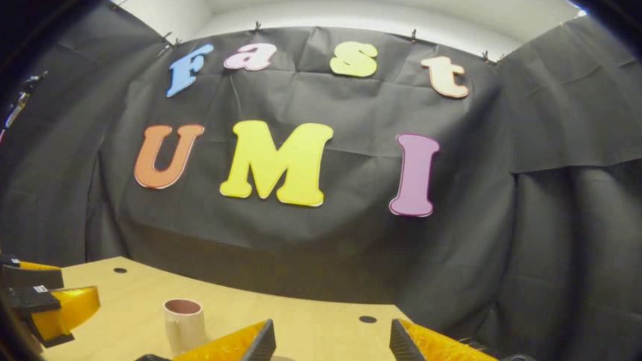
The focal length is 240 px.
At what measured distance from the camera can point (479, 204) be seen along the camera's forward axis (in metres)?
0.697

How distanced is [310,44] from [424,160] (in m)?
0.784

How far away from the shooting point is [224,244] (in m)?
0.740

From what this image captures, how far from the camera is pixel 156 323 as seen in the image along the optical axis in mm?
338

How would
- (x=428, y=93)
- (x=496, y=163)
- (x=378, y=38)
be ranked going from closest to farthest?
(x=496, y=163)
(x=428, y=93)
(x=378, y=38)

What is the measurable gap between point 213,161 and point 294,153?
0.311 m

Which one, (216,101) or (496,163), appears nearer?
(496,163)

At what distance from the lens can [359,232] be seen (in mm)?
733

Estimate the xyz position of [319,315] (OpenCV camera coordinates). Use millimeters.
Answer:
(-9, 425, 569)

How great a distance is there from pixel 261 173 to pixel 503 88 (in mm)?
1096

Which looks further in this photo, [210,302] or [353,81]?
[353,81]

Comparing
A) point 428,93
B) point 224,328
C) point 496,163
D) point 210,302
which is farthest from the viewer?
point 428,93

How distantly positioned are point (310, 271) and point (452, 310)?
0.543m

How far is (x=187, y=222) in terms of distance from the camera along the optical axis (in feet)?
2.494

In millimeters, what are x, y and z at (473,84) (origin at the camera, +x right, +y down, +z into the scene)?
(620, -498, 783)

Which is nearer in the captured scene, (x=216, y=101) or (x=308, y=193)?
(x=308, y=193)

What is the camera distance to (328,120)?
84.0cm

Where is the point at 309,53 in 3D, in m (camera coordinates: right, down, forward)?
(-0.061, -0.661, 0.937)

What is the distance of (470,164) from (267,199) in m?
0.723

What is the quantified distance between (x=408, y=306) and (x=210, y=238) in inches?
29.37

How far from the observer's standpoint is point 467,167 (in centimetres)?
73.2

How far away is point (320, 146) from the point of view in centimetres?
81.0

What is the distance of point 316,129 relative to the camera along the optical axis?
0.828 metres
